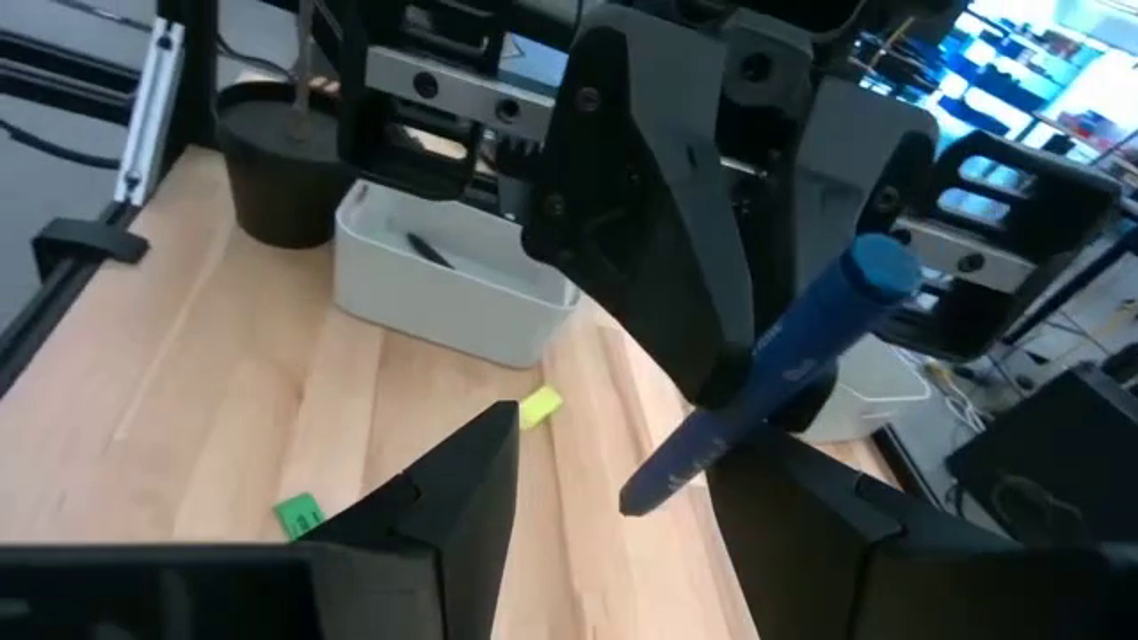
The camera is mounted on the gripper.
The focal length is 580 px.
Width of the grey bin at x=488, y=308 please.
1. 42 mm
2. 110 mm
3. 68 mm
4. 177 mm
4
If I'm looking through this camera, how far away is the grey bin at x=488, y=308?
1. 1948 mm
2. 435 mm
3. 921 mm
2
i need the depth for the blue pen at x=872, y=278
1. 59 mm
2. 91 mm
1
